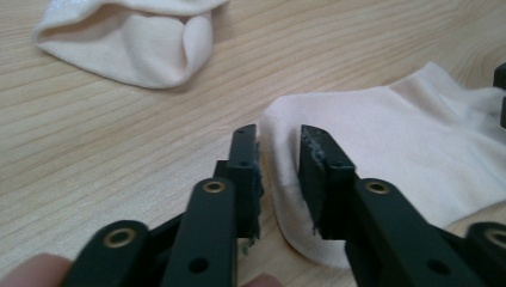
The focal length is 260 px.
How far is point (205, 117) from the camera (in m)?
0.123
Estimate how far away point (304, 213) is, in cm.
9.2
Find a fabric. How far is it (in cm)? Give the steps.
Position in the image: (140, 41)
Edge pixels: (35, 44), (211, 44)
Span in the image = 211 - 35 = 176 px
Actual span ≈ 8.0 cm
Distance = focal length × actual span / span in the image = 260 × 8.0 / 176 = 11.8 cm
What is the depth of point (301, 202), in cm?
9.3
